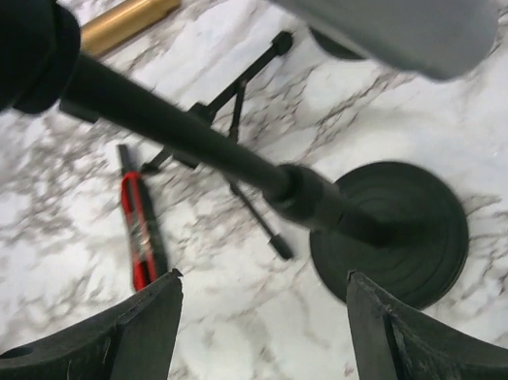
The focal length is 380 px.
Q1. Measure the gap from the fingertips to the red box cutter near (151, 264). Roughly is fine.
A1. 24cm.

